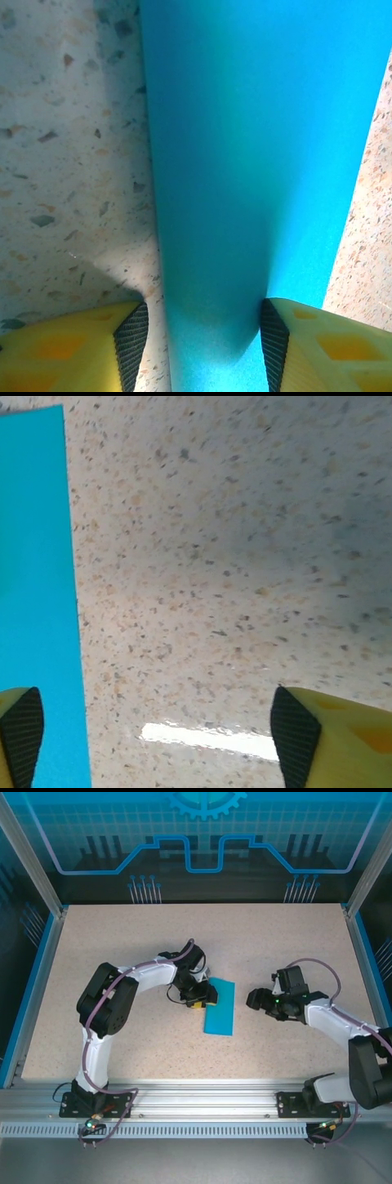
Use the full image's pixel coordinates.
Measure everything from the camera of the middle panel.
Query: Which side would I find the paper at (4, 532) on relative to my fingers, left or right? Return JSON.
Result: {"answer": "left"}
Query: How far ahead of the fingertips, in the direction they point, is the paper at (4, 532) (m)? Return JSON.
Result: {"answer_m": 0.11}
